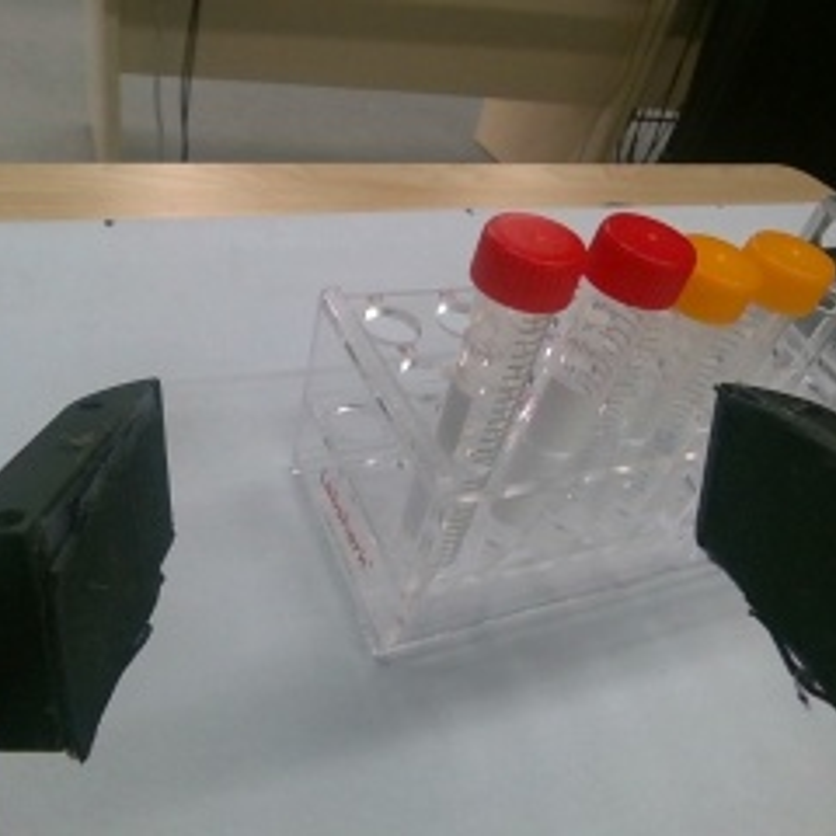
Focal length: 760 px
### Across, is the red cap located at (531, 249) bigger than 4 cm?
no

### Find the distance between the red cap located at (531, 249) and the camera.
14.2 cm

